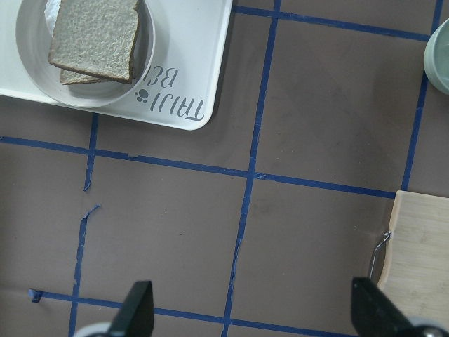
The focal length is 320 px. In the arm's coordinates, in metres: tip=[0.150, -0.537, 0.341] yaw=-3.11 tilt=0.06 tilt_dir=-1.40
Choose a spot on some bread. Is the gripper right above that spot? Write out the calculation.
Bread: pixel (95, 31)
Spot straight below the gripper: (236, 197)
Error right in the picture ≈ -0.187 m
Error up in the picture ≈ 0.235 m
Picture right, in the arm's axes = (cos(yaw), sin(yaw)) = (cos(-3.11), sin(-3.11)) = (-1.000, -0.032)
Picture up, in the arm's axes = (-sin(yaw), cos(yaw)) = (0.032, -1.000)
Move = error right · picture right + error up · picture up = -0.187 · (-1.000, -0.032) + 0.235 · (0.032, -1.000) = (0.195, -0.229) m
New position = tip + move = (0.150, -0.537) + (0.195, -0.229) = (0.345, -0.766) m
Length of the move = √(0.195² + (-0.229)²) = 0.301 m
Lined up (within 0.02 m)? 0.301 ≥ 0.02, so no
